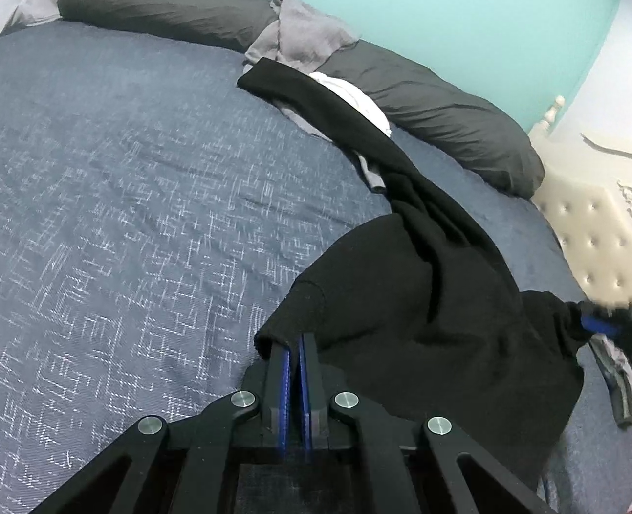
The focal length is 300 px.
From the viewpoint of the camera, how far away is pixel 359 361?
0.172 metres

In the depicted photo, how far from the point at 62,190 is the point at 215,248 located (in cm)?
13.7

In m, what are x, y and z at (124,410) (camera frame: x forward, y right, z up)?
(0.113, -0.094, -0.077)

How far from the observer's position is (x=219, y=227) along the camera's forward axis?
22.6 centimetres

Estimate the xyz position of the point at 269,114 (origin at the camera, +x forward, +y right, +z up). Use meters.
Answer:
(0.439, -0.071, 0.230)

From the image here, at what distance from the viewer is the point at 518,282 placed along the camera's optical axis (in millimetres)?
502

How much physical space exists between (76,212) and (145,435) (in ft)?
0.604

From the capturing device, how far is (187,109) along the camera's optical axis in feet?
1.118

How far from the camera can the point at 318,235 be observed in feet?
0.928

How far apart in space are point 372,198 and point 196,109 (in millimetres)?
272

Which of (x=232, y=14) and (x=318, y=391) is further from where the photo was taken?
(x=232, y=14)

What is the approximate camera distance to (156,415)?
0.392ft

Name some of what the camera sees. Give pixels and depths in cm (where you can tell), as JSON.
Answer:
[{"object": "grey pillows", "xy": [437, 116], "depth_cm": 79.0}, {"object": "black garment", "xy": [433, 317]}]

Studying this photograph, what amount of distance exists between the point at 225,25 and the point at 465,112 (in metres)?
0.765

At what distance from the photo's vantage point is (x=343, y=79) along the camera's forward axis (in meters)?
0.697

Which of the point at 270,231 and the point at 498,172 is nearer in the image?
the point at 270,231

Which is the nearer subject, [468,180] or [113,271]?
[113,271]

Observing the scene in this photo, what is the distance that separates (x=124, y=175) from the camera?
0.690 feet
